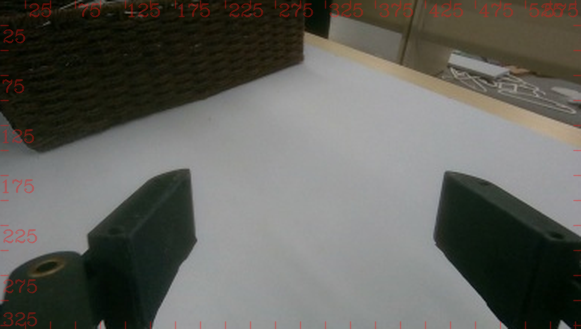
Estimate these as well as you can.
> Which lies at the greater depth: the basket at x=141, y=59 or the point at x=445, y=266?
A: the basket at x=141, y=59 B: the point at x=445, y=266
A
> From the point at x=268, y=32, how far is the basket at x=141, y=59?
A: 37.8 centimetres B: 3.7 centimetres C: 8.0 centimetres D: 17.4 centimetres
D
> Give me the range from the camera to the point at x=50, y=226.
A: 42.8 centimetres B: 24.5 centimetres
B
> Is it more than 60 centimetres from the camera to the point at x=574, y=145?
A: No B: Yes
A
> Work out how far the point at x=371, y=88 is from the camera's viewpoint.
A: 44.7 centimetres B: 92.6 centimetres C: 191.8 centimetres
A
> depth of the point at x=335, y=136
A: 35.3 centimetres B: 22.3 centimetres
A
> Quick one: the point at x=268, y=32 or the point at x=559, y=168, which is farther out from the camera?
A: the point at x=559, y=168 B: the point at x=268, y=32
B
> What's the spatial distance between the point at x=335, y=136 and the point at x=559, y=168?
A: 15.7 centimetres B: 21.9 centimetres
B
